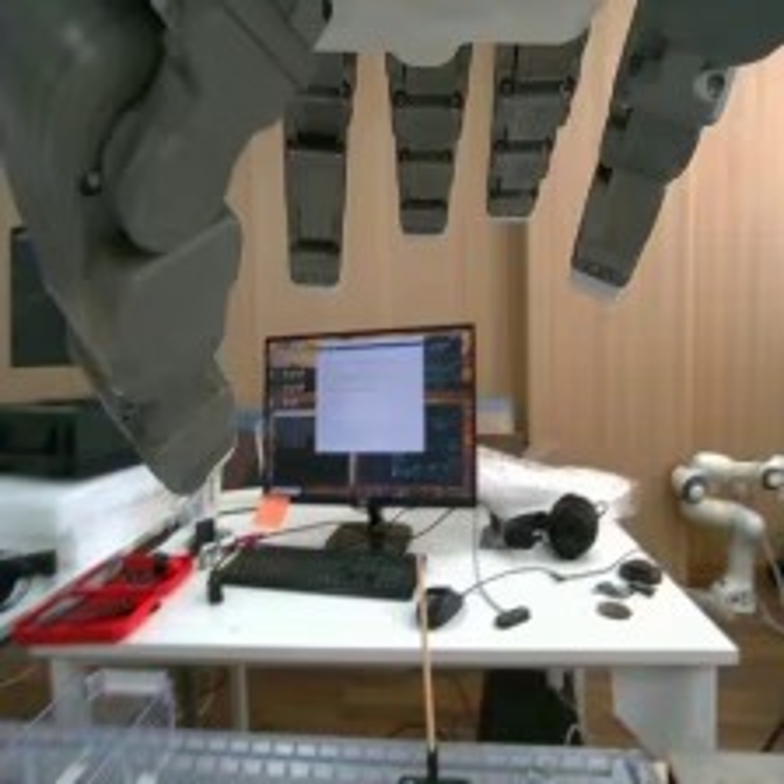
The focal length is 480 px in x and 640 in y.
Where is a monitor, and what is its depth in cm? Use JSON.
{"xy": [369, 421], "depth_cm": 115.9}
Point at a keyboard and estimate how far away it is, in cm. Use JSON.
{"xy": [316, 572], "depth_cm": 100.4}
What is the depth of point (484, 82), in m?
2.73
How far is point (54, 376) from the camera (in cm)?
267.3
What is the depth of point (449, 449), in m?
1.11
